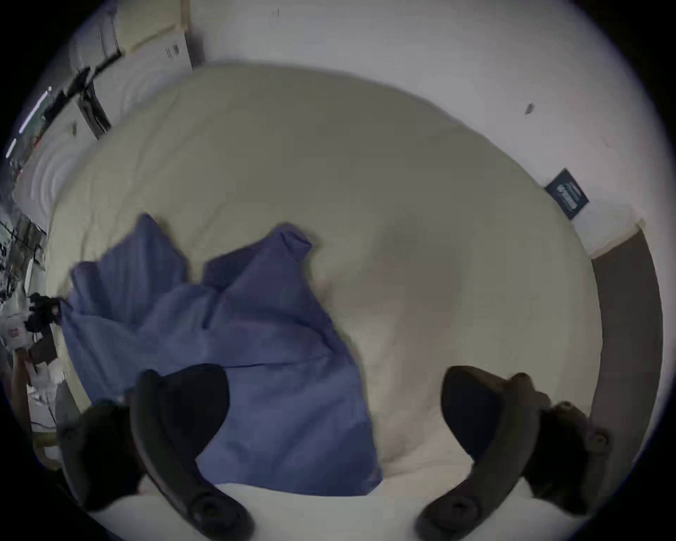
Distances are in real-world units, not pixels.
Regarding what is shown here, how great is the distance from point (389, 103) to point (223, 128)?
298 millimetres

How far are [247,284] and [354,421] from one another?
0.156 meters

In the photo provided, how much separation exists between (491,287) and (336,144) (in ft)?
0.862

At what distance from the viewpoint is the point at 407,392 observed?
6.14 inches

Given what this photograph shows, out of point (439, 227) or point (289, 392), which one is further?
point (439, 227)

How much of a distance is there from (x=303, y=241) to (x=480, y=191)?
27.4 centimetres

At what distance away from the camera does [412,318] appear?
17.5cm

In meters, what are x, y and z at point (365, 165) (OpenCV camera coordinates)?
(0.033, -0.129, 0.221)

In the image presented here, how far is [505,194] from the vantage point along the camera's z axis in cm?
25.2

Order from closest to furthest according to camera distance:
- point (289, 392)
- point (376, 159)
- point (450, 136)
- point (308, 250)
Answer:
point (289, 392), point (308, 250), point (376, 159), point (450, 136)

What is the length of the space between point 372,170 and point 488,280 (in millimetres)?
193

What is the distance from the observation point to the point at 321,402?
0.492 ft

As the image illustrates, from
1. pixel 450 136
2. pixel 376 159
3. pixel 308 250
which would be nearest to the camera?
pixel 308 250

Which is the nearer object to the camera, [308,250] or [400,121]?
[308,250]

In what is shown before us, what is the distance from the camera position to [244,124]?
22.6 cm

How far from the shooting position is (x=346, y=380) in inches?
6.12

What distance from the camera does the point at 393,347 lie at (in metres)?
0.166

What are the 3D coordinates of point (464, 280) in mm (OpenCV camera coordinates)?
(139, 10, 193)

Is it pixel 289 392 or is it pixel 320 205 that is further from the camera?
pixel 320 205

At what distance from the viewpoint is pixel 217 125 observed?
226 mm

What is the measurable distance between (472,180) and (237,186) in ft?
1.078

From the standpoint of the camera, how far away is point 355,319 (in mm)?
170

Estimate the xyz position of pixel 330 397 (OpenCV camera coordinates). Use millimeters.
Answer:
(-7, 110, 152)
